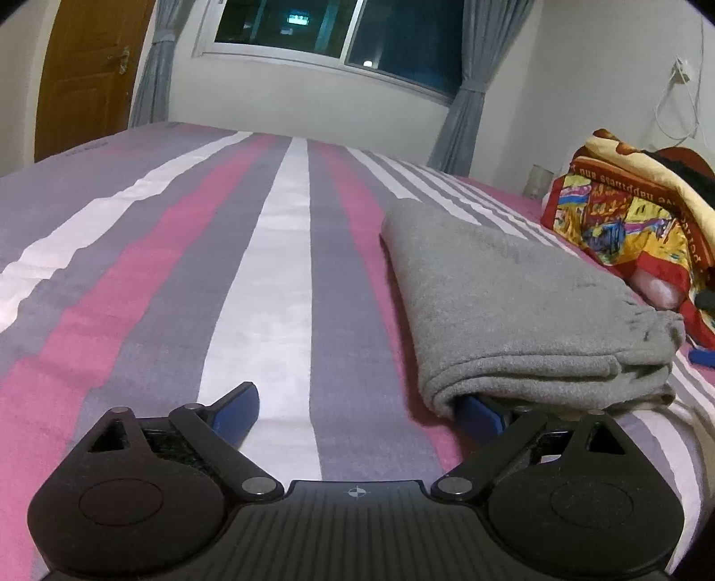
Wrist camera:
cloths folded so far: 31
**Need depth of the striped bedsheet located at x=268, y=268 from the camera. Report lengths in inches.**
I'd estimate 8.9 inches.

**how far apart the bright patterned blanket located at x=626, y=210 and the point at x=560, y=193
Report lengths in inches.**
About 10.7 inches, straight-line.

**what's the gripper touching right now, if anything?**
the edge of the grey cloth

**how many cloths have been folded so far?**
31 cloths have been folded so far.

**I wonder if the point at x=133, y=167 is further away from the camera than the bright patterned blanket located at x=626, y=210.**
No.

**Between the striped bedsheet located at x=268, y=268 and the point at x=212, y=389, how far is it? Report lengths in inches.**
Close to 4.6 inches.

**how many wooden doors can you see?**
just one

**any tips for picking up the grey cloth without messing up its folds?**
grip all the layers together and lift it slowly so it doesn't unfold.

